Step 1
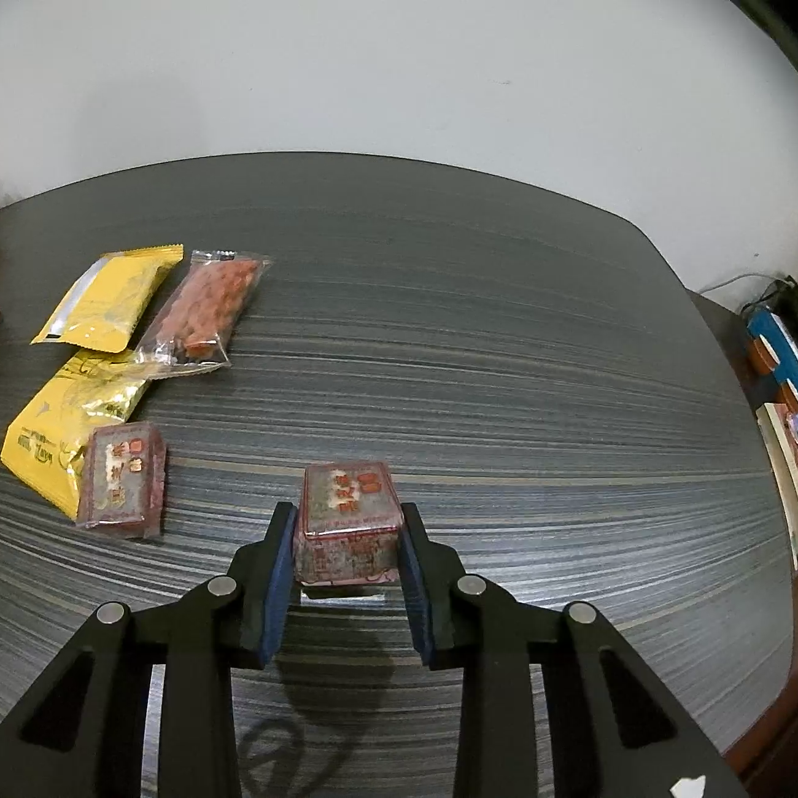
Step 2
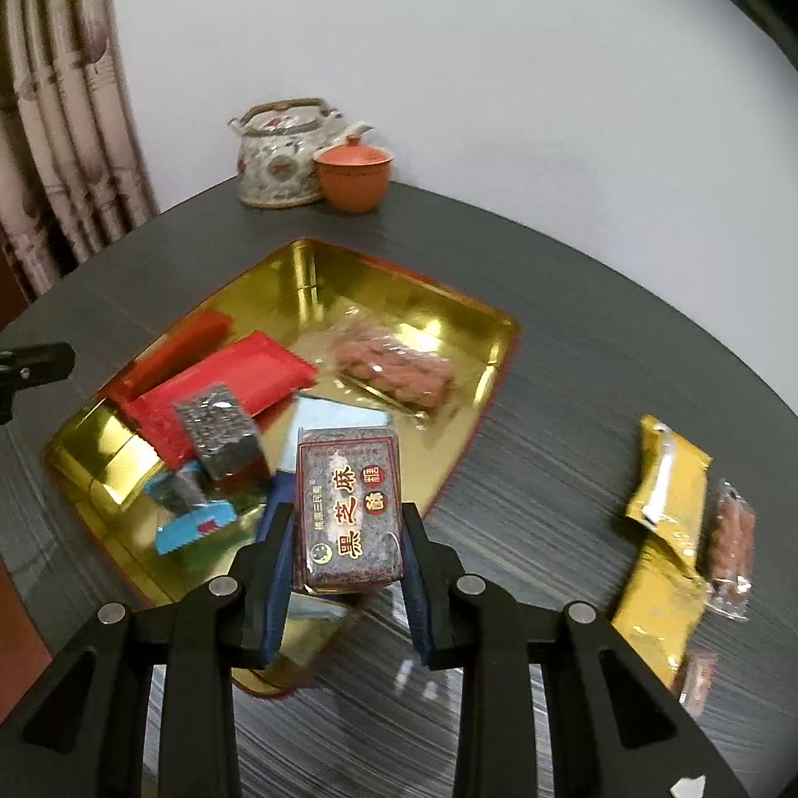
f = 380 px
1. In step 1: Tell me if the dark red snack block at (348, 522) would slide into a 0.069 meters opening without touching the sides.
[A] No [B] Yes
[B]
